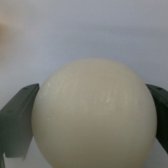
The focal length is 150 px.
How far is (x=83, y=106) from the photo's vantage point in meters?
0.066

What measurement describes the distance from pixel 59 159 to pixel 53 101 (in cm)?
2.5

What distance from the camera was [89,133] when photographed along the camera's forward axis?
64 millimetres

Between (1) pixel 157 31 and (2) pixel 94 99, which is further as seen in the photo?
(1) pixel 157 31

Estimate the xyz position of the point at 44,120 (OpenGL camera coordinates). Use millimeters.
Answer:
(-18, -17, -69)

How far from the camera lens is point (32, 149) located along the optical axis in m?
0.131

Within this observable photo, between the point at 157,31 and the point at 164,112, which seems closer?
the point at 164,112

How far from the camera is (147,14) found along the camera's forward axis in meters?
0.181

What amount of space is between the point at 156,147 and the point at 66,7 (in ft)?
0.618

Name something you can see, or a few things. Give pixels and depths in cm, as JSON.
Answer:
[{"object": "ball", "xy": [94, 113], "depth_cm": 6.5}]

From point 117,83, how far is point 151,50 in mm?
110

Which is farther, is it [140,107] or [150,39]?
[150,39]

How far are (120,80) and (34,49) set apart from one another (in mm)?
135

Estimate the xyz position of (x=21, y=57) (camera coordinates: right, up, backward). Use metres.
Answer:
(-0.074, 0.031, -0.175)

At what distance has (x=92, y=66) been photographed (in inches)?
3.05

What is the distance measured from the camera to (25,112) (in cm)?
7.2

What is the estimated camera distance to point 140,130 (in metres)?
0.068

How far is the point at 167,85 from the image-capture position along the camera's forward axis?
145mm
